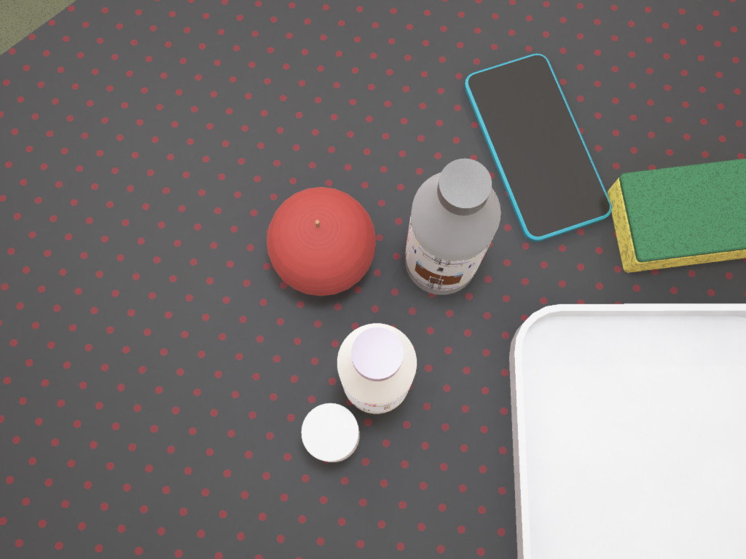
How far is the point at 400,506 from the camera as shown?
1.835 feet

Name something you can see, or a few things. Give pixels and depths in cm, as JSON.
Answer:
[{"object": "cylinder", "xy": [330, 432], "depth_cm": 53.0}, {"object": "phone", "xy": [537, 148], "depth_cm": 61.6}]

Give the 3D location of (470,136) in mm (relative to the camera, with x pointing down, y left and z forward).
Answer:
(-114, -78, 628)

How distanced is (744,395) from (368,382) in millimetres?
295

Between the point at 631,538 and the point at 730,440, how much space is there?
0.102 m

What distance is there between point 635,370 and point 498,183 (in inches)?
6.93

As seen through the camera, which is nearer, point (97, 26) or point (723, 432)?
point (723, 432)

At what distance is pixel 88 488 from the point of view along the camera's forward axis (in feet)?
1.845

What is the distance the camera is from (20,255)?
60.4 centimetres

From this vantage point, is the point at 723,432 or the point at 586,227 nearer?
the point at 723,432

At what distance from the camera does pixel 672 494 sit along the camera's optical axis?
0.559m

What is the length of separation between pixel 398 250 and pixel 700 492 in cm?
27.9

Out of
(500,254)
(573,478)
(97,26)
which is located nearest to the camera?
(573,478)

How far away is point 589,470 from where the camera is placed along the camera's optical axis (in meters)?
0.562

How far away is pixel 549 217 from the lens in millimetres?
603

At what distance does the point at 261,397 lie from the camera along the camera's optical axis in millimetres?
578

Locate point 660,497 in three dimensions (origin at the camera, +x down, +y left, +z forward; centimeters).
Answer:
(15.5, -20.4, 55.8)

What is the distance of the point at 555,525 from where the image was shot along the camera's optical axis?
554mm
